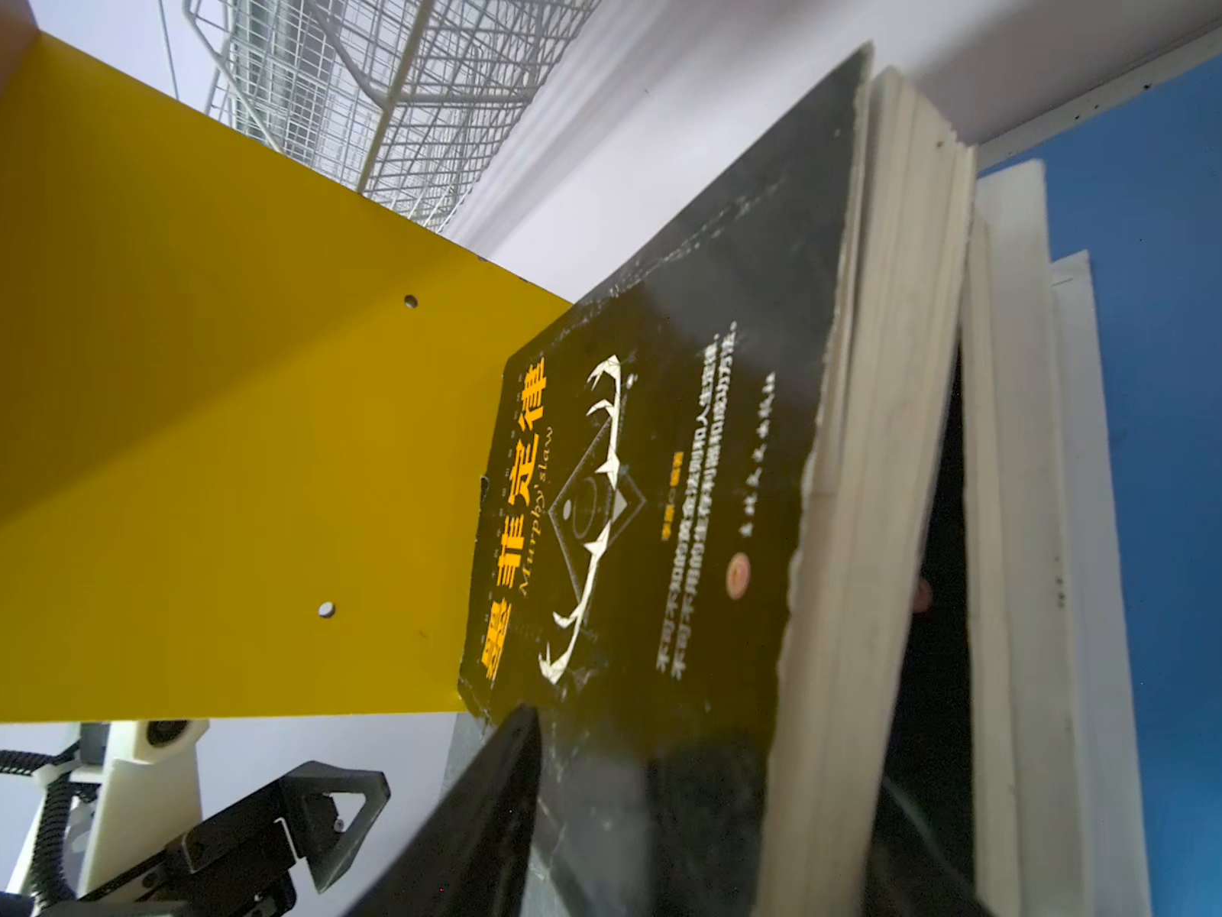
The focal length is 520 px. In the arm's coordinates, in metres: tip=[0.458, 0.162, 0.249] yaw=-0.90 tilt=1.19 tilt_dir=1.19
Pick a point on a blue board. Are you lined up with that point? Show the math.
Blue board: at (1220, 189)
Where the gripper would land if lowered vertically: (659, 735)
Gap right in the picture ≈ 0.103 m
Gap up in the picture ≈ 0.109 m
Picture right, in the arm's axes = (cos(yaw), sin(yaw)) = (cos(-0.90), sin(-0.90)) = (0.622, -0.783)
Picture up, in the arm's axes = (-sin(yaw), cos(yaw)) = (0.783, 0.622)
Move = gap right · picture right + gap up · picture up = 0.103 · (0.622, -0.783) + 0.109 · (0.783, 0.622) = (0.149, -0.013) m
Target = tip + move = (0.458, 0.162) + (0.149, -0.013) = (0.607, 0.149) m
Distance to move = √(0.149² + (-0.013)²) = 0.150 m
Lined up (within 0.02 m)? 0.150 ≥ 0.02, so no
